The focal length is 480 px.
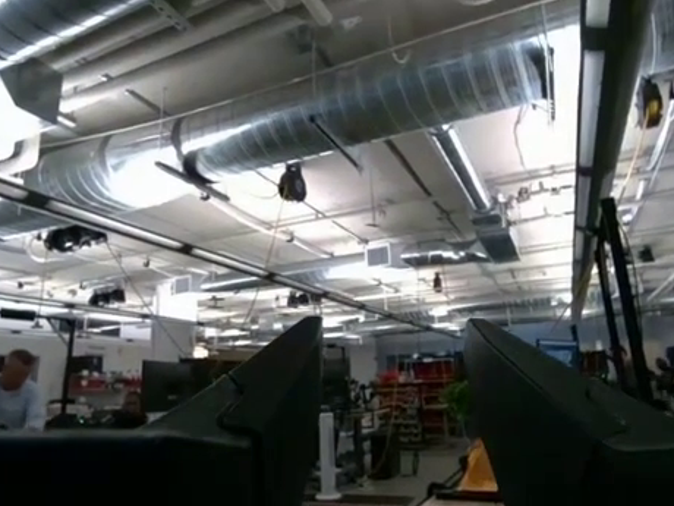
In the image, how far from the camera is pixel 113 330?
5.507 m

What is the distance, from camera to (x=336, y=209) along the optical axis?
4854 mm

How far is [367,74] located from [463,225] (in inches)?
116.32

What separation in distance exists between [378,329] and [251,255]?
183.5cm

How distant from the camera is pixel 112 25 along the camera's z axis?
2.413m

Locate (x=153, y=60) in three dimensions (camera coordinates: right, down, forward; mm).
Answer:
(-1057, -1107, 2783)

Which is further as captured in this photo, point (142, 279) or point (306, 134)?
point (142, 279)

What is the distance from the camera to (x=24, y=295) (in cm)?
556.3

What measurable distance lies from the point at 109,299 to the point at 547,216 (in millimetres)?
4930

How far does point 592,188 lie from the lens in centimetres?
262.0

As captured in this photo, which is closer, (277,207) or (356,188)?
(356,188)

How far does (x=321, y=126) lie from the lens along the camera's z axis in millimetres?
2801

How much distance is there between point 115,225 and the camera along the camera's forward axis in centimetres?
397.4

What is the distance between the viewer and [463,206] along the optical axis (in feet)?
15.632

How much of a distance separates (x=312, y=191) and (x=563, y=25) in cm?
273.2

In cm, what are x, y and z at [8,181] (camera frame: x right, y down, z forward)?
(-218.2, -47.7, 323.1)

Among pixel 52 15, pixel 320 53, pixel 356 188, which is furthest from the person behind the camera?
pixel 356 188

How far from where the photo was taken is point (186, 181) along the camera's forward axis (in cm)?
350.6

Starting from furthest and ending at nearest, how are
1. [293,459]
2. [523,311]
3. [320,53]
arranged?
[523,311]
[320,53]
[293,459]

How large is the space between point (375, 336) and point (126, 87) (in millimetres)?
4092

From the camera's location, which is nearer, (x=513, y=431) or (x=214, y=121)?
(x=513, y=431)

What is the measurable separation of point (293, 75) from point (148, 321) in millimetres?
3725

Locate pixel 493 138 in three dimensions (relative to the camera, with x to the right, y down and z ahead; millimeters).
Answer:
(1196, -875, 3584)
